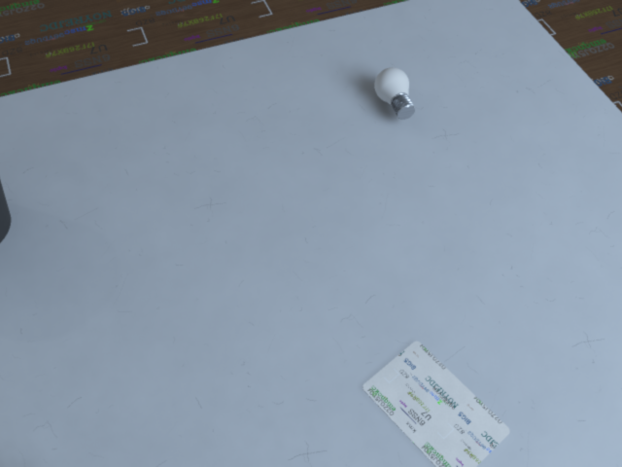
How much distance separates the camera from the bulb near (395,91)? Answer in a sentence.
Its depth is about 58.3 cm.

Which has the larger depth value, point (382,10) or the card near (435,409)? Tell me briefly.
Looks like point (382,10).

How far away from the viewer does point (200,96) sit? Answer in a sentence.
Point (200,96) sits about 61.1 cm away.

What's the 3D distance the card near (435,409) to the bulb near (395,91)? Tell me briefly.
Just about 27.8 cm.

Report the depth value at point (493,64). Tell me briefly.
Close to 64.1 cm.

